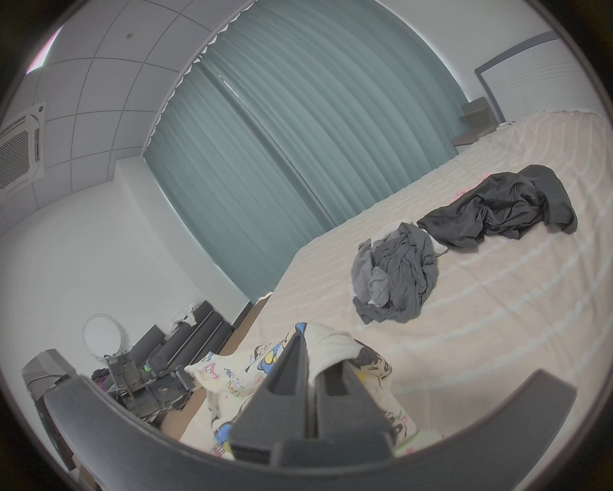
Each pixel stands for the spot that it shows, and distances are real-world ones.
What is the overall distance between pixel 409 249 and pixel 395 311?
136mm

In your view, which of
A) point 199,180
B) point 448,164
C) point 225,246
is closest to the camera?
point 448,164

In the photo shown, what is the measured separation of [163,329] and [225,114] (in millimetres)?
2426

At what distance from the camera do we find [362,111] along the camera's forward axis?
3.427 feet

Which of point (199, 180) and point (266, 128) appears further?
point (199, 180)

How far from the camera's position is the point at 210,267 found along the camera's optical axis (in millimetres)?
2055

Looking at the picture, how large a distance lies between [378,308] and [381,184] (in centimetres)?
122.1

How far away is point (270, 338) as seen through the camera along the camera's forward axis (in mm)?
556

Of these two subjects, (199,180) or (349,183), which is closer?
(349,183)

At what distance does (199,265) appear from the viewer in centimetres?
194.4

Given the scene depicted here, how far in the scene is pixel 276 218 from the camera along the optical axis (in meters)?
1.638

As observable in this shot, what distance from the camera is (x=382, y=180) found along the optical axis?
4.082 feet

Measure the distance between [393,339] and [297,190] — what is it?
4.566 ft

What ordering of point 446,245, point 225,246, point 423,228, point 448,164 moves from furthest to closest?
point 225,246 > point 448,164 > point 423,228 > point 446,245

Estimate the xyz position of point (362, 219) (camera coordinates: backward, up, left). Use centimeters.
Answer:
(-99.8, 16.5, -35.4)

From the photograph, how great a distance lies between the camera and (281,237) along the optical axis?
1719mm

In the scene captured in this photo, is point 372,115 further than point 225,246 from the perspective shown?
No

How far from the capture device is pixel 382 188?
127.1cm

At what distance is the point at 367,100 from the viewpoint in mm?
992

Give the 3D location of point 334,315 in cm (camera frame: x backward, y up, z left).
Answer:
(-45.7, -20.1, -8.4)

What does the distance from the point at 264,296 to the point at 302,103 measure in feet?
7.406

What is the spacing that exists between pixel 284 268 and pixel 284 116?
1.556 meters

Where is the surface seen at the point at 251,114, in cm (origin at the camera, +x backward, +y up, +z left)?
(-123.0, 121.0, 50.7)
